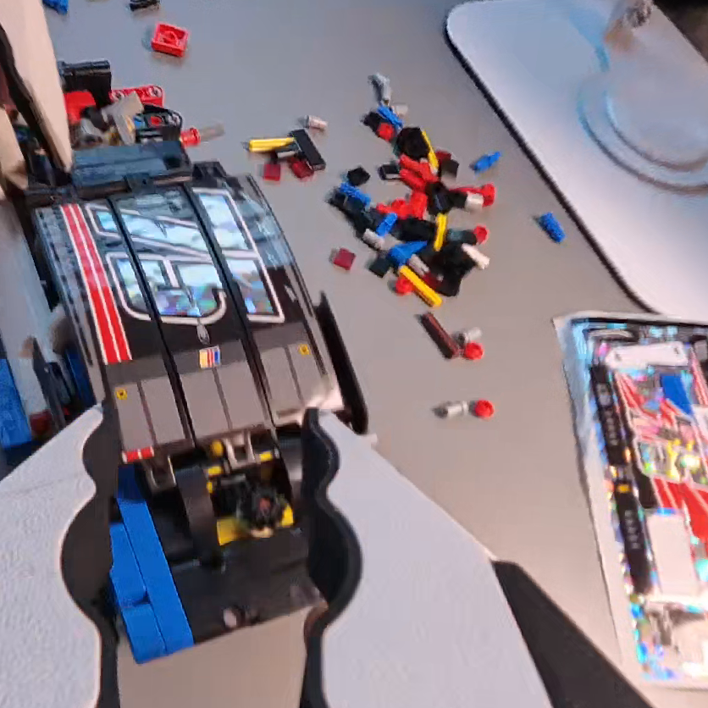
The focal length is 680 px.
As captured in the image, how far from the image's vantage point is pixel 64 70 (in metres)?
0.283

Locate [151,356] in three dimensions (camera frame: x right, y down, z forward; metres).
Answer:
(-0.057, 0.002, 0.185)

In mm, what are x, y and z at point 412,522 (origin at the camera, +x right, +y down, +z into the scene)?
(8, 25, 101)

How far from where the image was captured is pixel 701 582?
0.930ft

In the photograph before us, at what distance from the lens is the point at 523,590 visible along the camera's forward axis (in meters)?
0.090

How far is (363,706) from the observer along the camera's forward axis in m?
0.068

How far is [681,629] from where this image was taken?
0.272 meters

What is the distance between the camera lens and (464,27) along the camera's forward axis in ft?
1.457

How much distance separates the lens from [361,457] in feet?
0.381

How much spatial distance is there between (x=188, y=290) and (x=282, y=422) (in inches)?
1.85

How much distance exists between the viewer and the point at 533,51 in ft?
1.489

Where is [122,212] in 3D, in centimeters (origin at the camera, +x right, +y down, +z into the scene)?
(-7.1, -4.1, 20.6)

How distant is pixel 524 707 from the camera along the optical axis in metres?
0.072
